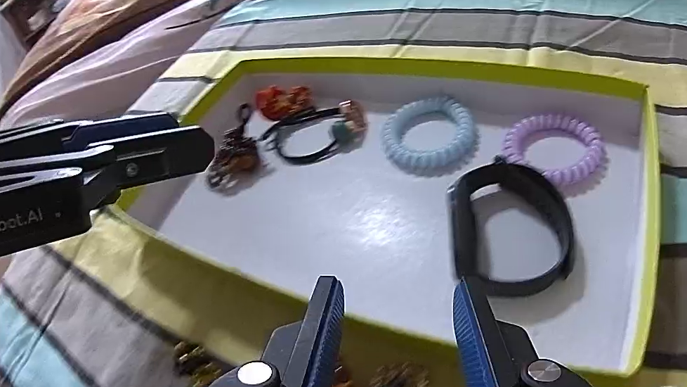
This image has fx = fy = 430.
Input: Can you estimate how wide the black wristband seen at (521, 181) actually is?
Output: roughly 52 millimeters
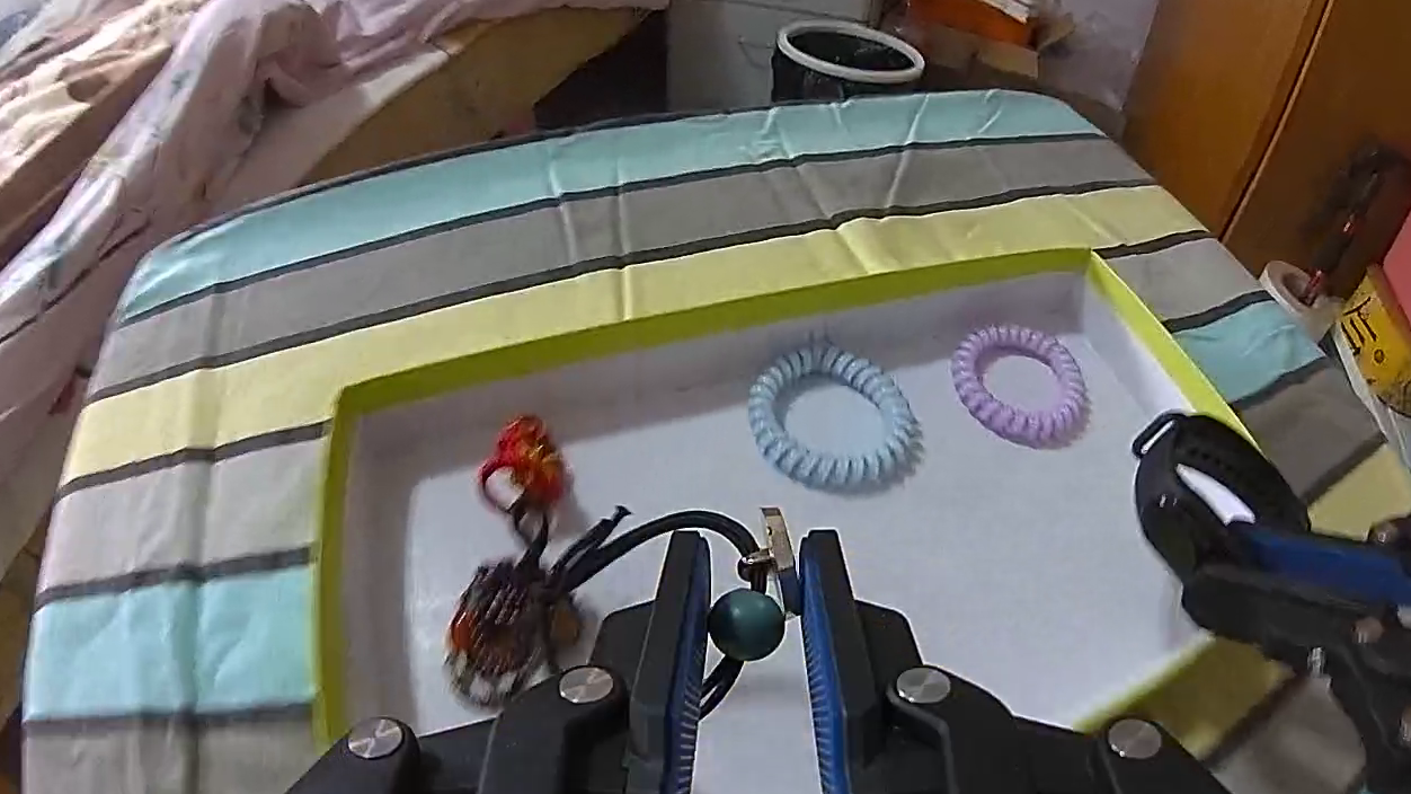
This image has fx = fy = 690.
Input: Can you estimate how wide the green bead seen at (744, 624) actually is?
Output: roughly 13 millimeters
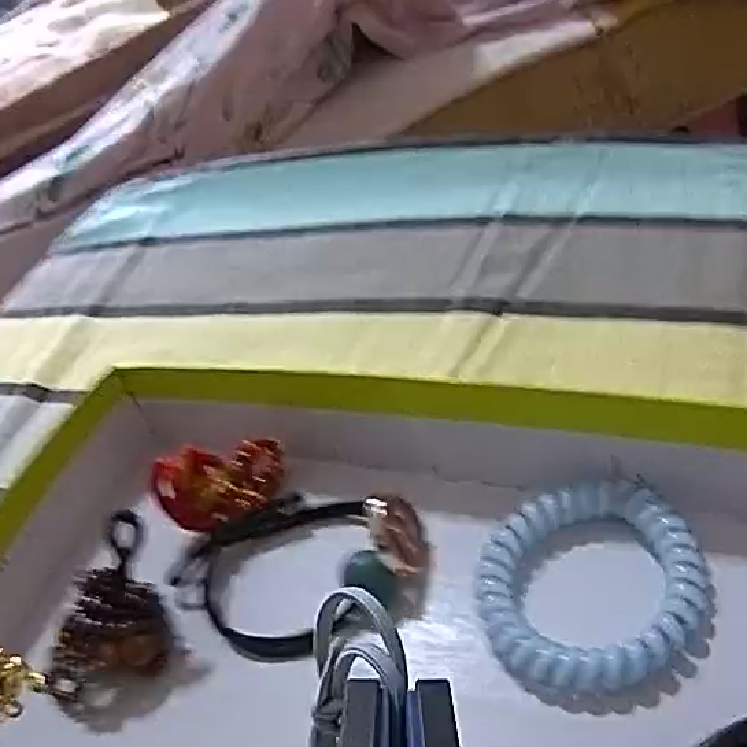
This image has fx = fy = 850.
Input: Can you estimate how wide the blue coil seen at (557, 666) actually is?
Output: roughly 51 millimeters
